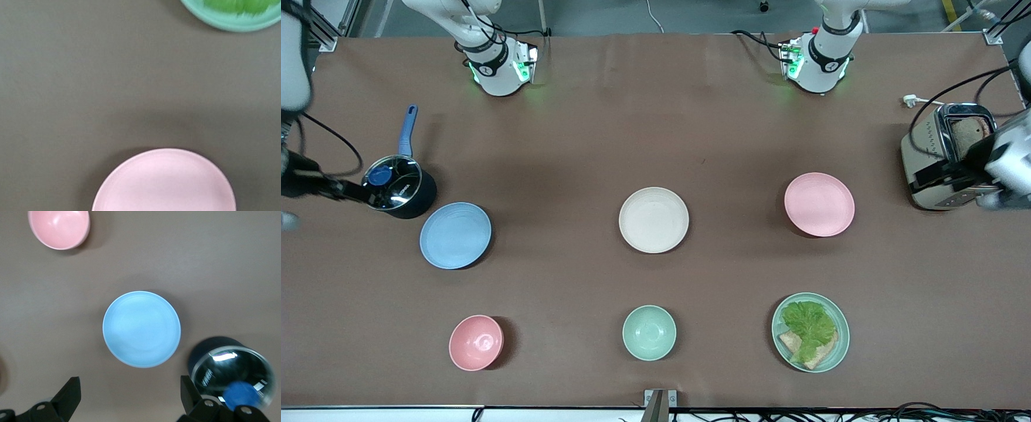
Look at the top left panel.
What distance separates pixel (180,10) from the camera? Report lengths in cm.
Answer: 45.7
What distance separates pixel (68,52) from the camera? Report lengths in cm.
Answer: 44.6
What distance separates pixel (60,13) from the camera? Report lengths in cm.
Answer: 44.2
What distance separates pixel (66,112) from the camera? Report lengths in cm.
Answer: 45.2
What distance separates pixel (273,190) from the camera? Report lengths in cm.
Answer: 49.5
